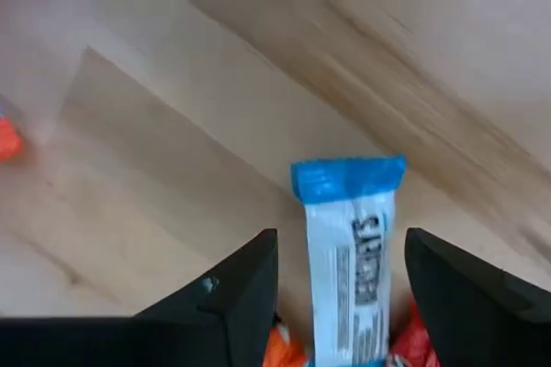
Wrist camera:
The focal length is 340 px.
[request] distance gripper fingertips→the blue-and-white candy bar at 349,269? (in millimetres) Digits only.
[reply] 11
